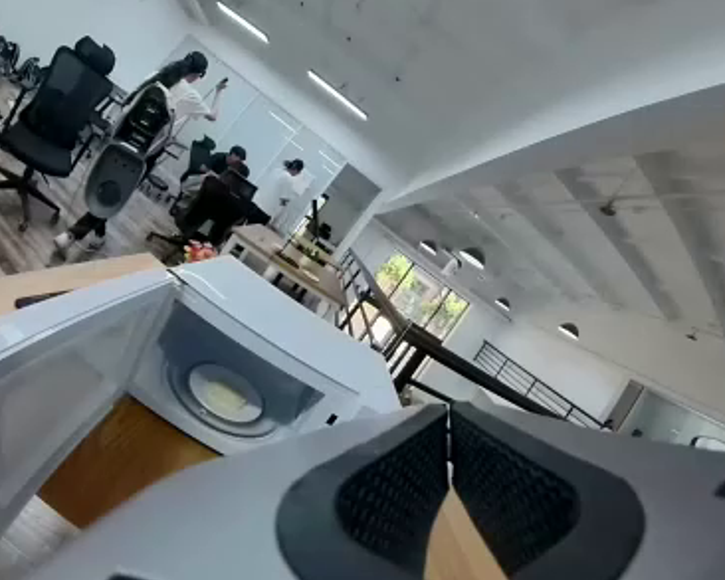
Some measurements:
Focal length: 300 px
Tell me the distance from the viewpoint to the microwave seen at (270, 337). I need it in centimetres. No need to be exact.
47 centimetres

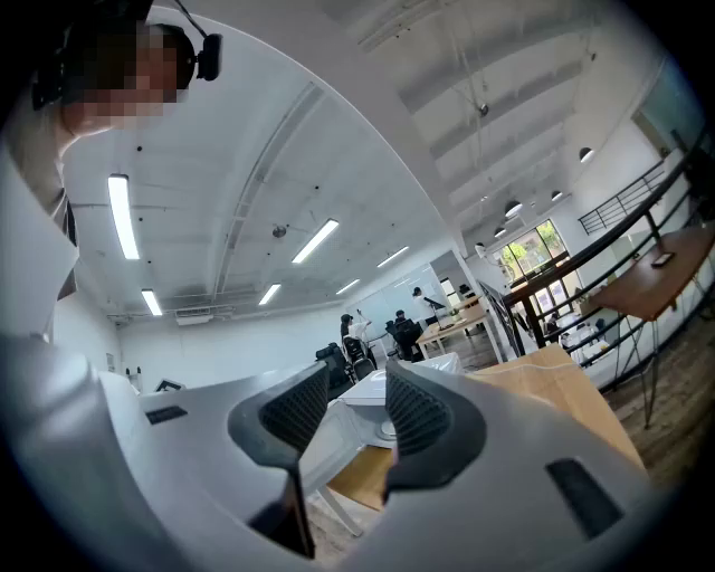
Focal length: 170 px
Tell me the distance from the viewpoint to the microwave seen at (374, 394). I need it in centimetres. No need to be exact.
53 centimetres

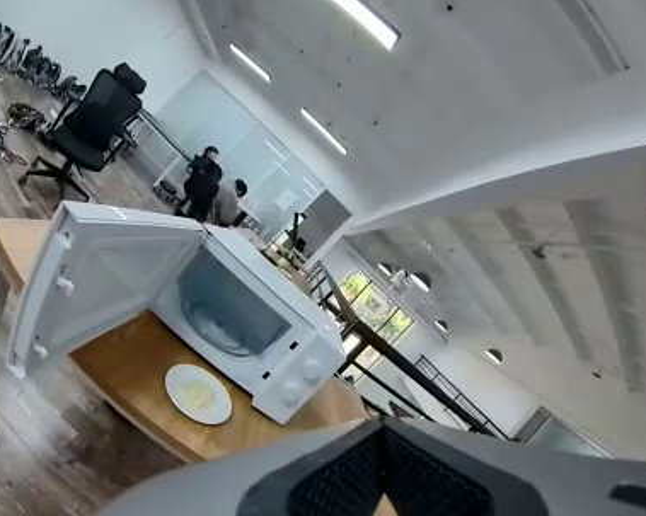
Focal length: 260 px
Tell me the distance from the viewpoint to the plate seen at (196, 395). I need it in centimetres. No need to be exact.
46 centimetres

